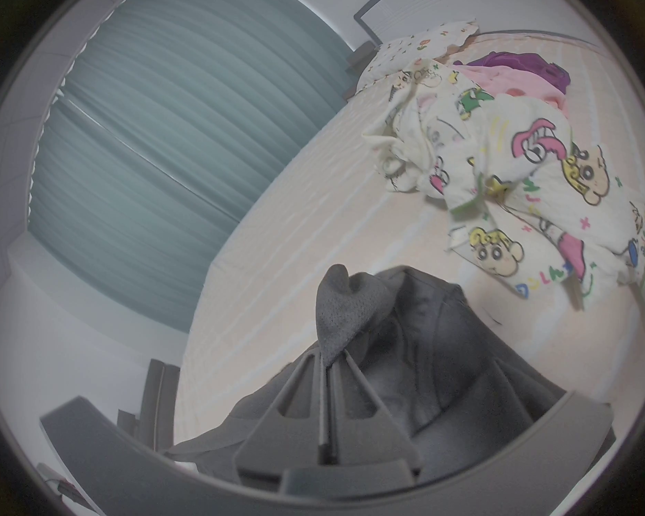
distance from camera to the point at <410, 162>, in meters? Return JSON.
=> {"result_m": 0.174}
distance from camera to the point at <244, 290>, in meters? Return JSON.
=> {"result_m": 0.430}
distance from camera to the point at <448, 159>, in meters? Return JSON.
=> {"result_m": 0.107}
